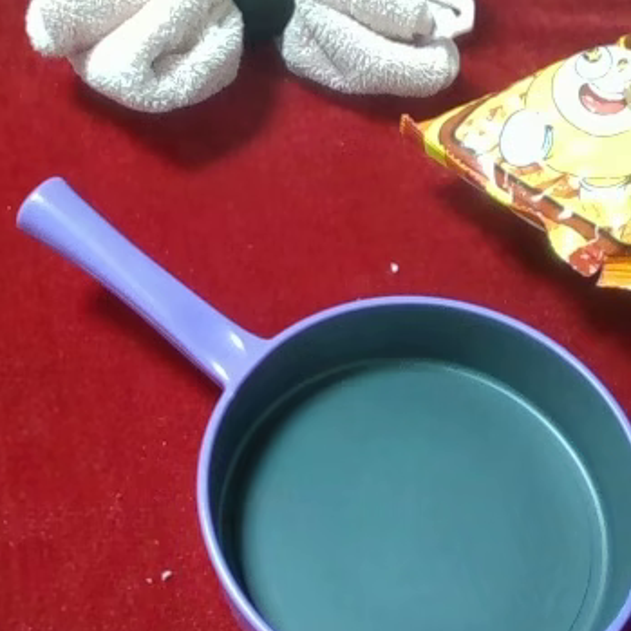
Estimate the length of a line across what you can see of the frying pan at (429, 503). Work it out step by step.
True size ≈ 12.7 cm
Edge pixels: (197, 492), (510, 318)
Apparent size = √((510 − 197)² + (492 − 318)²) = 358 px
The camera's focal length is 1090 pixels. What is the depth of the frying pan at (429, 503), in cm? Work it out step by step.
Distance from the camera = focal length × true size ÷ apparent size = 1090 × 12.7 ÷ 358 = 38.7 cm
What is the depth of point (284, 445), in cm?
40.0
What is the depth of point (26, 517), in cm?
39.0
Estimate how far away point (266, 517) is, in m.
0.385
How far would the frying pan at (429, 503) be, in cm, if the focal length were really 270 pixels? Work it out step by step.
Distance from the camera = focal length × true size ÷ apparent size = 270 × 12.7 ÷ 358 = 9.6 cm
